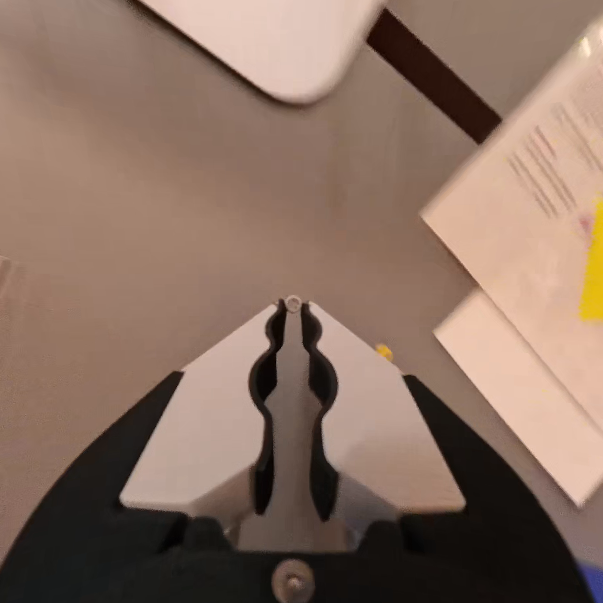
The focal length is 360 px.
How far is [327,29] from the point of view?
7.56 inches

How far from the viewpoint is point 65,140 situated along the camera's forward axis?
0.17 metres

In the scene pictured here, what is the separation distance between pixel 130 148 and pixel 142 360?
10.3 centimetres

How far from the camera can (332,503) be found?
7.1 centimetres

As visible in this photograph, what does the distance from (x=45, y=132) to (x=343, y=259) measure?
0.503 ft

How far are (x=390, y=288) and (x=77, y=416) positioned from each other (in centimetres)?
18.2

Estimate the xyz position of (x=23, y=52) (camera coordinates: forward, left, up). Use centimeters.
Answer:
(16.6, 12.2, 10.7)

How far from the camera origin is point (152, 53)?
0.584 feet

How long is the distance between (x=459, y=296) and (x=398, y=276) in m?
0.04

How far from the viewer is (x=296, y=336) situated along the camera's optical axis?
7.82 inches

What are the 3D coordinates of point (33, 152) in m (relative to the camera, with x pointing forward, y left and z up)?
(0.167, 0.122, 0.066)

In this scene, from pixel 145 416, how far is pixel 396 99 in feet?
0.67

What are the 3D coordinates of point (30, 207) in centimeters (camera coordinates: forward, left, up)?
(16.7, 12.5, 4.2)

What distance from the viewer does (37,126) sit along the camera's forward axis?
16.8cm

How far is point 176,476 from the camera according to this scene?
0.212 ft

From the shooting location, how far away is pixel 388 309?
210mm

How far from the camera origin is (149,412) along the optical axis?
79 mm
